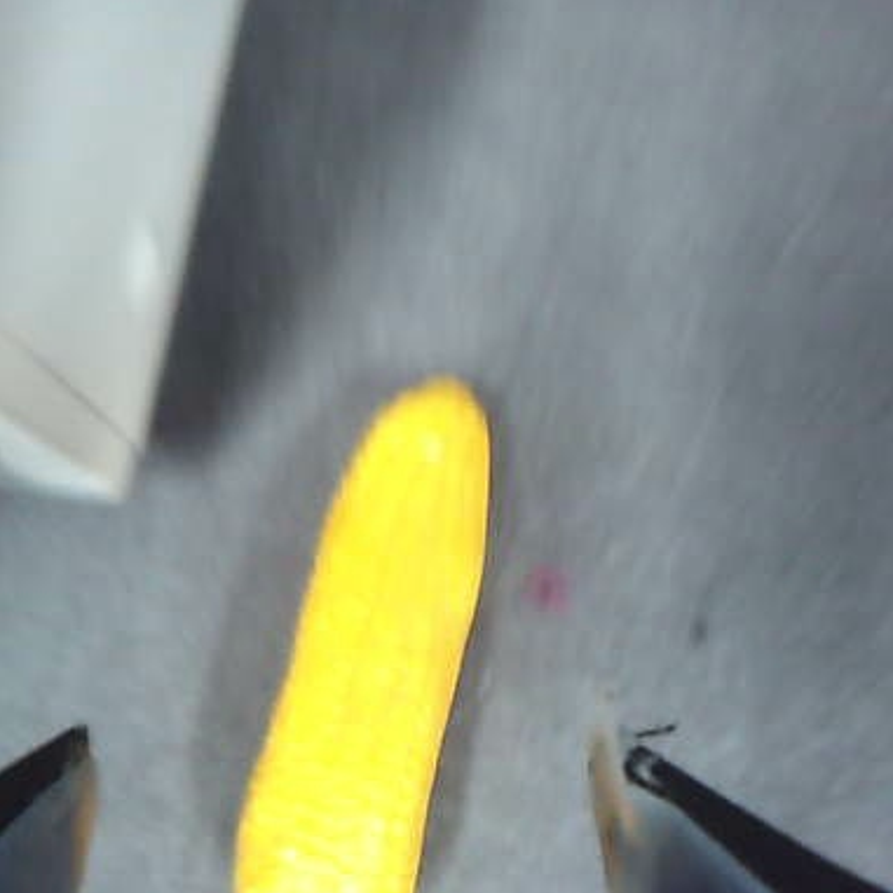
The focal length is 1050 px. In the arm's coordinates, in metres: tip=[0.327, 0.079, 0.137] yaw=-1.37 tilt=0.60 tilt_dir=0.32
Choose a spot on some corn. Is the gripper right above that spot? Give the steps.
Corn: at (366, 659)
Where the gripper would land: (379, 768)
Gap right in the image ~ -0.002 m
Gap up in the image ~ 0.023 m
Image right, in the arm's axes = (cos(yaw), sin(yaw)) = (cos(-1.37), sin(-1.37)) = (0.199, -0.980)
Image up, in the arm's axes = (-sin(yaw), cos(yaw)) = (0.980, 0.199)
Move = gap right * image right + gap up * image up = -0.002 * (0.199, -0.980) + 0.023 * (0.980, 0.199) = (0.022, 0.007) m
Goal = tip + move = (0.327, 0.079) + (0.022, 0.007) = (0.349, 0.086) m
Length of the move = sqrt(0.022**2 + 0.007**2) = 0.023 m
Lined up (within 0.02 m)? 0.023 >= 0.02, so no
